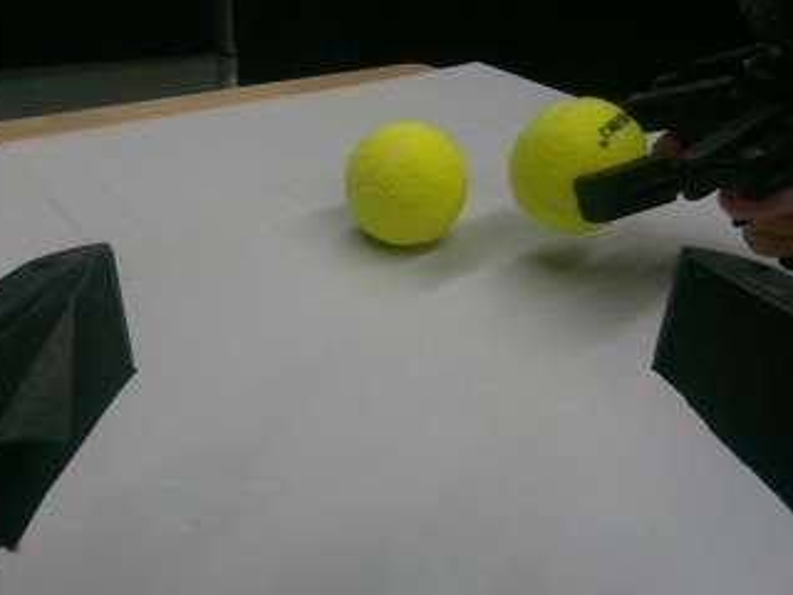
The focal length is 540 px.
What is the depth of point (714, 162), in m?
0.218
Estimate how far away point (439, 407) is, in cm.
21.2
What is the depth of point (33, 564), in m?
0.150
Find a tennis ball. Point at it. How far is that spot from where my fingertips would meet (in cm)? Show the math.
Where the fingertips would meet: pixel (393, 274), depth ≈ 10.8 cm
Tennis ball: pixel (407, 172), depth ≈ 26.6 cm
Ahead = object depth - fingertip depth = 26.6 - 10.8 = 15.8 cm
Right of the fingertips ≈ 1.4 cm
Down from the fingertips ≈ -5.8 cm
Total distance = √(ahead² + right² + down²) = √(15.8² + 1.4² + (-5.8)²) = 16.9 cm
